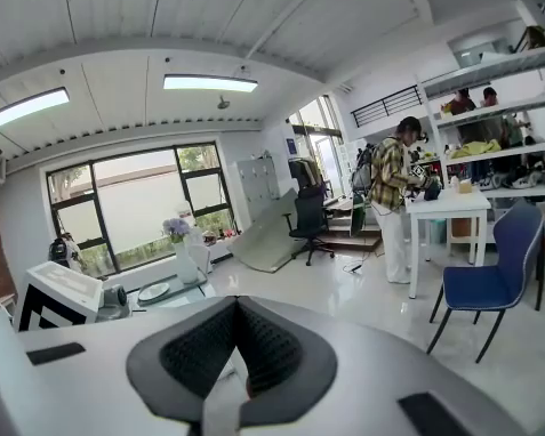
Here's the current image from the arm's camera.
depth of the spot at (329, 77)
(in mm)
I'd estimate 2446 millimeters.

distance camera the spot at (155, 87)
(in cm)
It's 163 centimeters away.

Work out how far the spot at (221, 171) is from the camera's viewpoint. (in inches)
Its depth is about 145 inches.

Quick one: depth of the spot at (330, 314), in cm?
I'd estimate 140 centimeters.

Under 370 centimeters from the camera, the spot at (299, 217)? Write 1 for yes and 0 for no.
1

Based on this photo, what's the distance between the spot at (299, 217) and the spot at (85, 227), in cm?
Approximately 387 centimeters.

